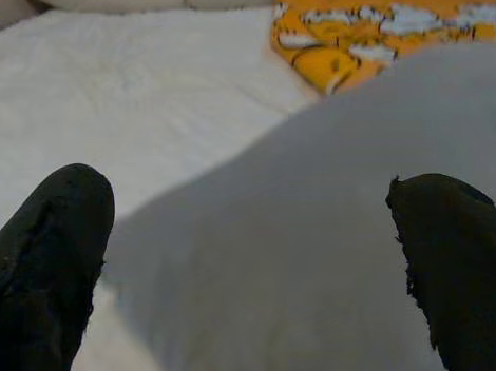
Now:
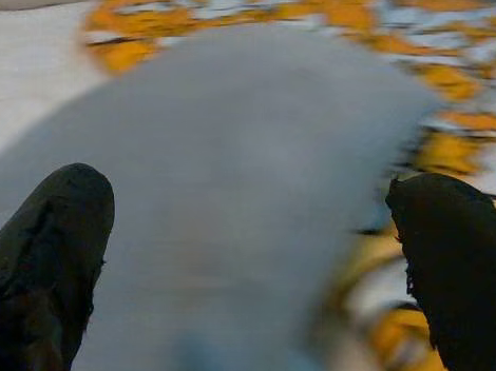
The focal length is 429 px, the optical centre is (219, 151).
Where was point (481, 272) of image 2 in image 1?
on the gripper
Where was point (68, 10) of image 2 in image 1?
[254, 13]
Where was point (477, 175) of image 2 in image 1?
out of view
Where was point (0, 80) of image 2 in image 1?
[203, 72]
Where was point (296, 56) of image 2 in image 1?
out of view
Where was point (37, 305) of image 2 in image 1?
on the gripper
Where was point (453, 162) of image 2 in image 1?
out of view
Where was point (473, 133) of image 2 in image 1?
out of view
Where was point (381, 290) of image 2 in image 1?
out of view
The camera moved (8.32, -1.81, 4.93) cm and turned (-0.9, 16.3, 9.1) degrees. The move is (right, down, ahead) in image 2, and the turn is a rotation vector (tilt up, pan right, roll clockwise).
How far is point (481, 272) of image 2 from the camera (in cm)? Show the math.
In image 1: it moves with the camera, so can't triangulate
Depth ≈ 7.1 cm
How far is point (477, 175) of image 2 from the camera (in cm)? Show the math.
In image 1: out of view, so can't triangulate
Depth ≈ 35.4 cm
